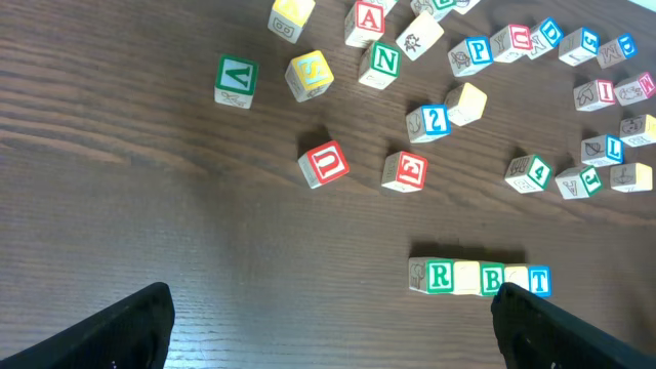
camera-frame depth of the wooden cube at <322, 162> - 27.9 cm
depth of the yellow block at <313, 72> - 28.7 cm
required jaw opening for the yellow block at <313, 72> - 2.8 cm
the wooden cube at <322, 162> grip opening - 3.9 cm
